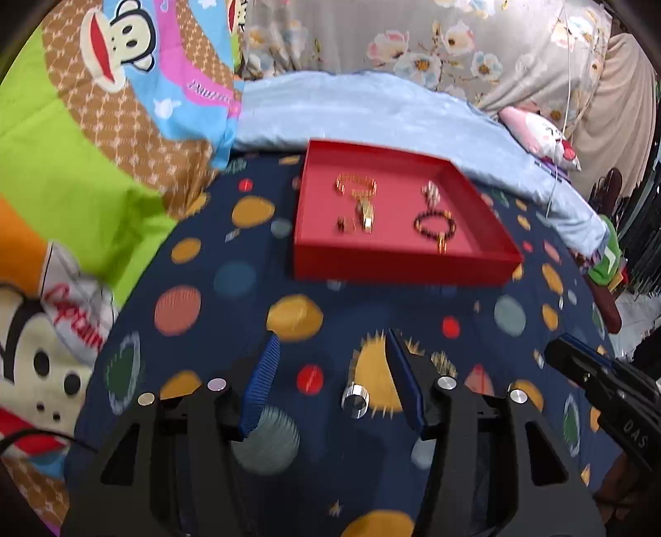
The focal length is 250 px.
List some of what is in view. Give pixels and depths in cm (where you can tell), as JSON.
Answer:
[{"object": "silver ring", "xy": [354, 402]}, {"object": "red tray", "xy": [397, 264], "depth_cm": 21.7}]

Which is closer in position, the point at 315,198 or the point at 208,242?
the point at 208,242

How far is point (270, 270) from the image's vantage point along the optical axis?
0.238 metres

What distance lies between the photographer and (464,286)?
247mm

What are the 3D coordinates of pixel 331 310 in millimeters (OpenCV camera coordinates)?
(1, 36, 215)

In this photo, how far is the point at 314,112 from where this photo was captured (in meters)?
0.485

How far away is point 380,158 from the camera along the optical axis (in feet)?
1.229

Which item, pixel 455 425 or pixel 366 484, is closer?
pixel 455 425

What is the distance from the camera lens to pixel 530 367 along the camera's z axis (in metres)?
0.187

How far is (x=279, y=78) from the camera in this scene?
29.85 inches

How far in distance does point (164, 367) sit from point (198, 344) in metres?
0.037

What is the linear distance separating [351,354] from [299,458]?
9.0 cm

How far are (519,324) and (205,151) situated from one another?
0.466 m

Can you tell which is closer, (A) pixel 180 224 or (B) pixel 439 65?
(A) pixel 180 224

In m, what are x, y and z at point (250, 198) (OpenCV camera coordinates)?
(-0.105, -0.091, 0.313)

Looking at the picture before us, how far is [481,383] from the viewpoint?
0.583 feet

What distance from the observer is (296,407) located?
0.157 metres

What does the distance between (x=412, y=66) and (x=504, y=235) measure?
3.466ft
